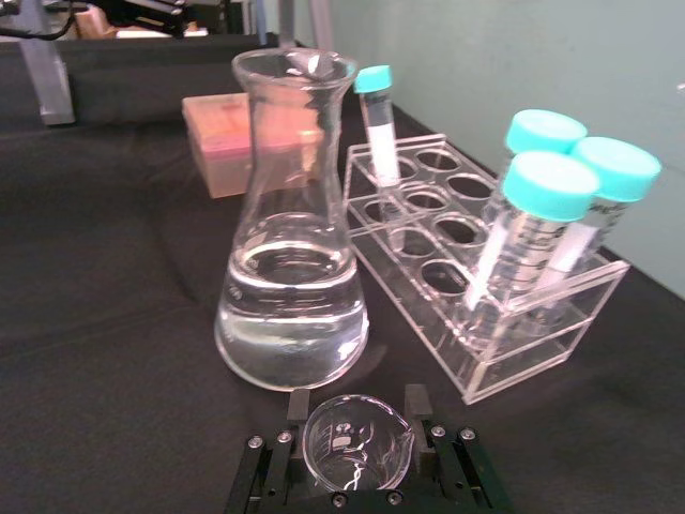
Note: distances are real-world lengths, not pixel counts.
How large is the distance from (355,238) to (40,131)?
341mm

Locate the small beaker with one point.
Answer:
[356,451]

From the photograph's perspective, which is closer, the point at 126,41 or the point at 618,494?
the point at 618,494

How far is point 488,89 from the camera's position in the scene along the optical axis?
2.452 feet

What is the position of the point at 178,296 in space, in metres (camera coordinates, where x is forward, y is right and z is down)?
(0.265, -0.102, 0.024)

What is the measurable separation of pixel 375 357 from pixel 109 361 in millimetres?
145

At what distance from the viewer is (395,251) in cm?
27.1

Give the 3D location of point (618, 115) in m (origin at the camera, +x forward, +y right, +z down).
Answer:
(0.571, 0.379, -0.195)

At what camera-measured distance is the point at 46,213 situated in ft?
1.04

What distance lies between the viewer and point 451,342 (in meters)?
0.24

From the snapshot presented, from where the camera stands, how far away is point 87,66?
1.821 feet

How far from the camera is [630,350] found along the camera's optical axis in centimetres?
26.3

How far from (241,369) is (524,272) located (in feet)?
0.48

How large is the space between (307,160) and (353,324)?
9.2 cm

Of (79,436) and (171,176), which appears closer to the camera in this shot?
(79,436)

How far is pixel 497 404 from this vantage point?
22.7 cm

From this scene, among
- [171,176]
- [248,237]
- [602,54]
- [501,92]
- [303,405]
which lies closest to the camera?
[303,405]

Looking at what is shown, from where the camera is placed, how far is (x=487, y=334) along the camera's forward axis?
0.20 m
